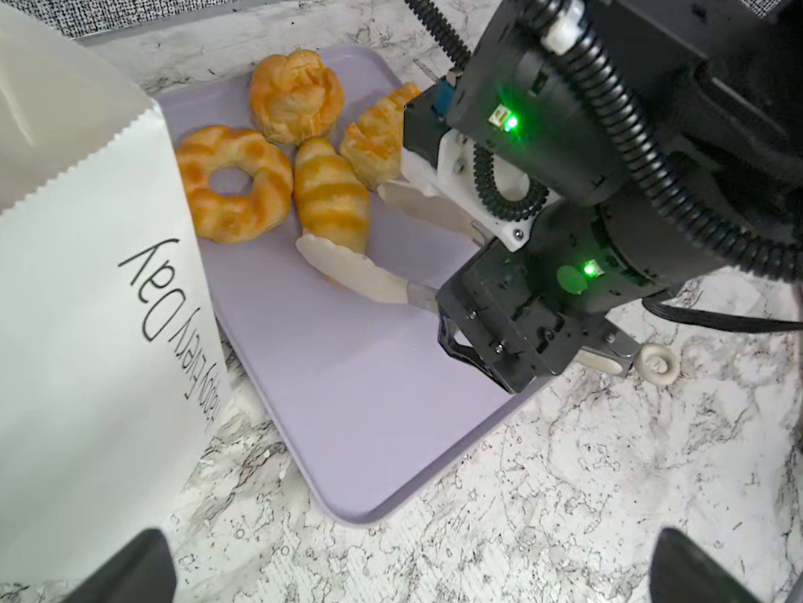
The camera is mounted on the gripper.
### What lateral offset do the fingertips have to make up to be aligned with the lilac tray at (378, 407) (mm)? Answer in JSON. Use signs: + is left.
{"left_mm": 18}

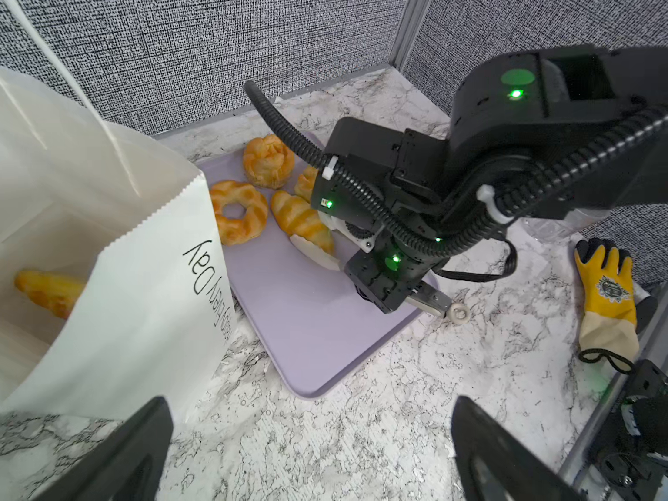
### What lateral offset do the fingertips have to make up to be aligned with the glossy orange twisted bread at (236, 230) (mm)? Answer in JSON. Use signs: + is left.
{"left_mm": 97}

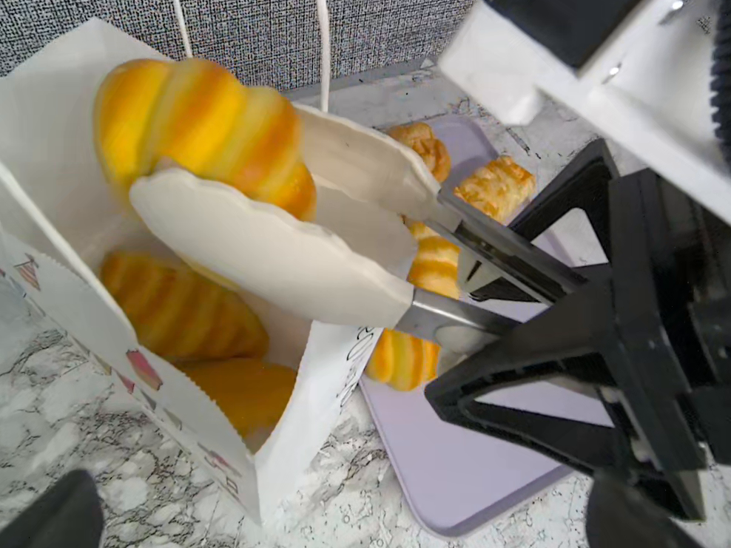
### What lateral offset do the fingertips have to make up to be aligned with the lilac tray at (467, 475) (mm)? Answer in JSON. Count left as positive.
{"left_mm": -114}

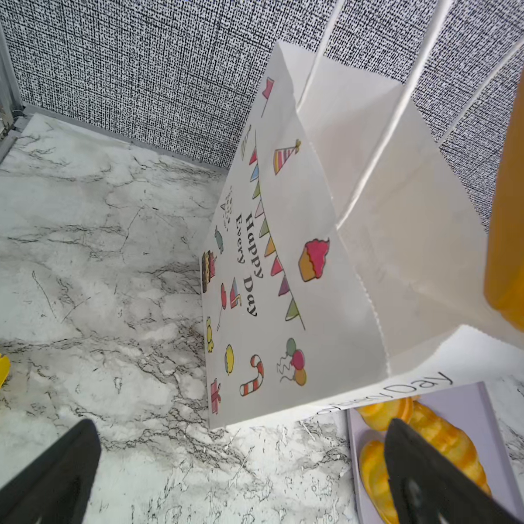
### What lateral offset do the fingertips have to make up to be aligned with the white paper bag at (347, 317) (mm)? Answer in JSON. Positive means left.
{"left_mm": -48}

